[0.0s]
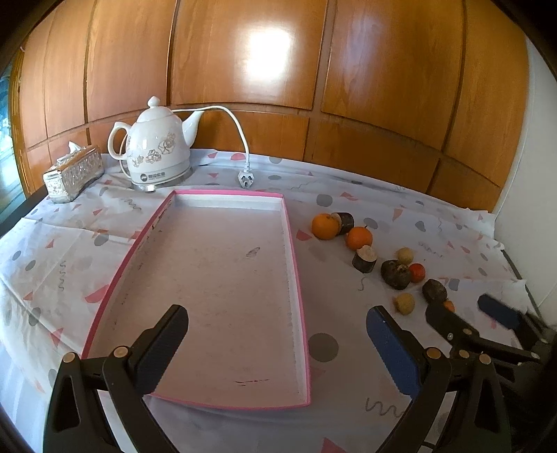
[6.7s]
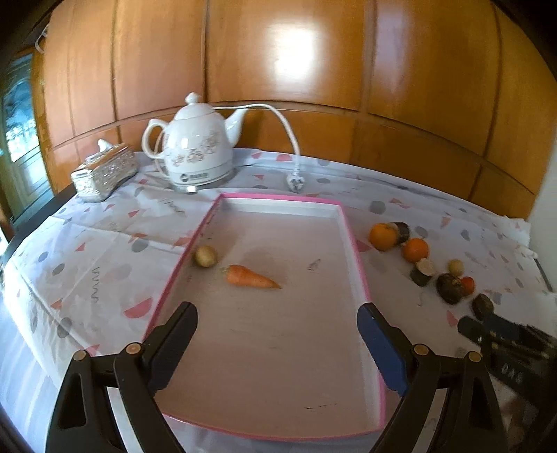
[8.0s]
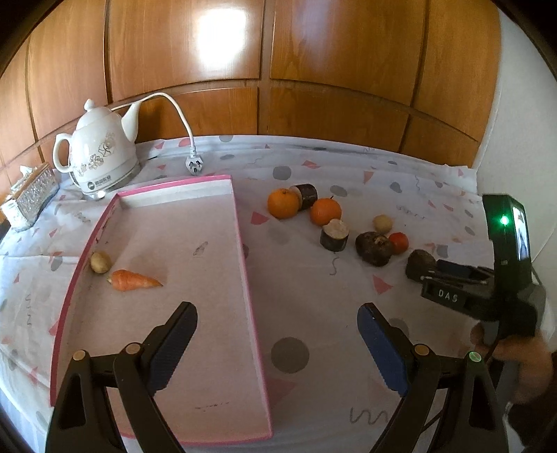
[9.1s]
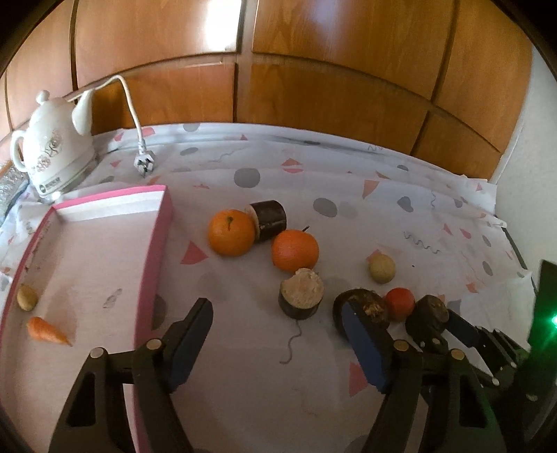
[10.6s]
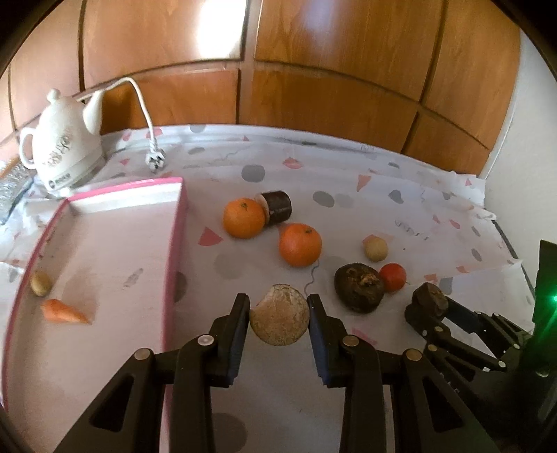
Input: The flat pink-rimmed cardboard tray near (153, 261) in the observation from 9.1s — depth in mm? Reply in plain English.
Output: About 146 millimetres from the camera.
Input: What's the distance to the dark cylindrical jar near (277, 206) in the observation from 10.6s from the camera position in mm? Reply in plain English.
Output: Approximately 210 millimetres.
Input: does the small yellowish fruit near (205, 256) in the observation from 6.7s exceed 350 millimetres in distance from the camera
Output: nope
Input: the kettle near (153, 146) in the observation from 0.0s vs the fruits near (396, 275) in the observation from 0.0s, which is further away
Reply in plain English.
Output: the kettle
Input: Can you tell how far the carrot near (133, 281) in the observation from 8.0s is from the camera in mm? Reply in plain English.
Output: Depth: 171 millimetres.
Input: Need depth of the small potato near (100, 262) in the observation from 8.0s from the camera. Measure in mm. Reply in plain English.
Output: About 175 millimetres from the camera.
